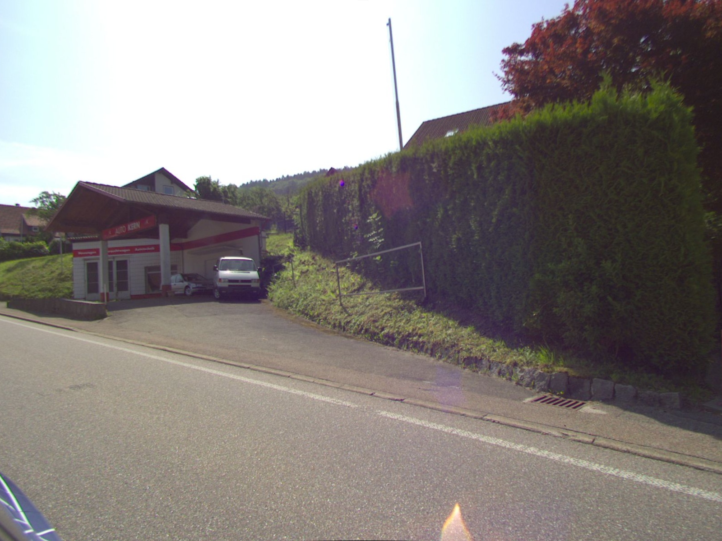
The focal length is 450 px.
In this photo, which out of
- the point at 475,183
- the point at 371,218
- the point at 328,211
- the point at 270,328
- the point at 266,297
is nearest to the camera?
the point at 475,183

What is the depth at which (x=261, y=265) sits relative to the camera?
2430 centimetres

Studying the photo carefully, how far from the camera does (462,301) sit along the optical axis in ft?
27.8

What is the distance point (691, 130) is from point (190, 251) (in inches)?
1145

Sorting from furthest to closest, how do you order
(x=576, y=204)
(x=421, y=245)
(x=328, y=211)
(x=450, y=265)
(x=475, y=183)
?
(x=328, y=211)
(x=421, y=245)
(x=450, y=265)
(x=475, y=183)
(x=576, y=204)

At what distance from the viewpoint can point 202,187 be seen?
44246 mm

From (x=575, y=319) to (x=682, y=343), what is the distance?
1144 millimetres

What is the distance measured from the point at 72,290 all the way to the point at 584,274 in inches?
1362

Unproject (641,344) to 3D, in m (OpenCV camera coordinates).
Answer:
(3.46, 0.89, 5.51)

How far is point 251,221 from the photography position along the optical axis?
85.0ft

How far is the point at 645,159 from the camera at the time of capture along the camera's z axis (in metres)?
5.41

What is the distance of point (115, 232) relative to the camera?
2463cm

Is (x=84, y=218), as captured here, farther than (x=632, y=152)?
Yes

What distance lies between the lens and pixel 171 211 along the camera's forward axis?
70.4ft

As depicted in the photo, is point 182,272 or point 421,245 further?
point 182,272

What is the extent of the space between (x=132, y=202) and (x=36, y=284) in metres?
18.8

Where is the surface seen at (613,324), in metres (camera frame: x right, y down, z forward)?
(3.13, 0.66, 5.55)

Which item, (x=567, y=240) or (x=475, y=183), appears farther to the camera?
(x=475, y=183)

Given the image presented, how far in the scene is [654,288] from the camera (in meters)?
5.36

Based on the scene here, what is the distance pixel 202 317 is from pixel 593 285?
40.8 feet

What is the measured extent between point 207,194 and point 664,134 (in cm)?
4339

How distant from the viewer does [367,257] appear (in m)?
13.3

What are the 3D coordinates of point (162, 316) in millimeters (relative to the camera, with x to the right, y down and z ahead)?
(-6638, 1483, 15130)
